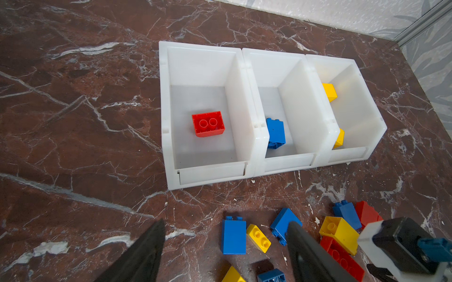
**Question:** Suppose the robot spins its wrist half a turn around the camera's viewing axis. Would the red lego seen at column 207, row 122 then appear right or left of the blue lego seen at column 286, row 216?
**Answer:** Right.

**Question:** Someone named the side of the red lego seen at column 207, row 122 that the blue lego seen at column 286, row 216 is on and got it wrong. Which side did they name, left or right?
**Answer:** Left.

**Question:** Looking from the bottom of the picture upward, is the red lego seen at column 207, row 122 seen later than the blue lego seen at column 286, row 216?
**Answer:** Yes.

